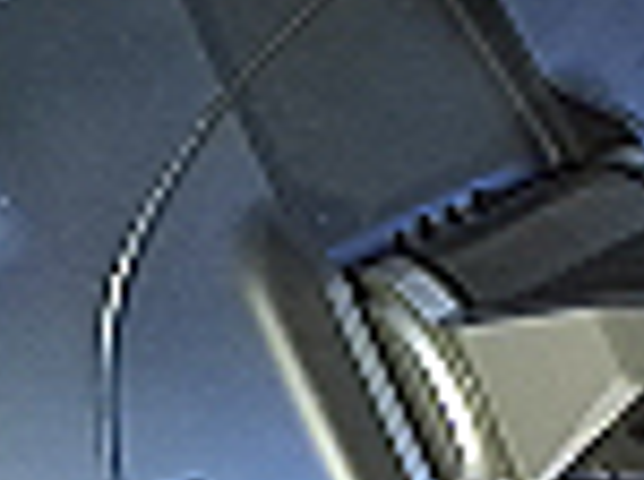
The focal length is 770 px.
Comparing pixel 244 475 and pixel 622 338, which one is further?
pixel 244 475

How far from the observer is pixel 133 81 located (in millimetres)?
418

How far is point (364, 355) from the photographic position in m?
0.374

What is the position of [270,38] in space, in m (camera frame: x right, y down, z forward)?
(-0.033, -0.128, 0.481)

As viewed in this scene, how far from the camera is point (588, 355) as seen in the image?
0.893 feet

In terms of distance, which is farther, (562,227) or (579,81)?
(579,81)

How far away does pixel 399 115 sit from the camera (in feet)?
1.579

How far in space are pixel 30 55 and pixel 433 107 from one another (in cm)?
24.3

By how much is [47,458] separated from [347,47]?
0.298 metres

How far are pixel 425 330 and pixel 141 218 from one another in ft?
0.527

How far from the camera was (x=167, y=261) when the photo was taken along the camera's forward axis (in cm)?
40.1

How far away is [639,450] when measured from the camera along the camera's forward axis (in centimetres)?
27.5

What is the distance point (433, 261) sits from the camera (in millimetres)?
364

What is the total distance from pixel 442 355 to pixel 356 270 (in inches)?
2.91

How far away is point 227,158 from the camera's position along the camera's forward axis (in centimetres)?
42.1

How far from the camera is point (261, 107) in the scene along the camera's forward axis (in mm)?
465

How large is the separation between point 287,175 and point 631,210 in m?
0.189

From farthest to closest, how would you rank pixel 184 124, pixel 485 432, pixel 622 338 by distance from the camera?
pixel 184 124, pixel 485 432, pixel 622 338

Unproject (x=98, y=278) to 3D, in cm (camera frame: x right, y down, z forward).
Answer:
(-11.4, 2.0, 39.2)

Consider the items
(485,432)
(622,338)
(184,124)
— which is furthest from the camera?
(184,124)

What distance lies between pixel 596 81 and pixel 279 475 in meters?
0.308

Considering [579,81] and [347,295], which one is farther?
[579,81]

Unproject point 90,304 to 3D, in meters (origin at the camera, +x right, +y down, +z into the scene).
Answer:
(-0.117, 0.032, 0.388)
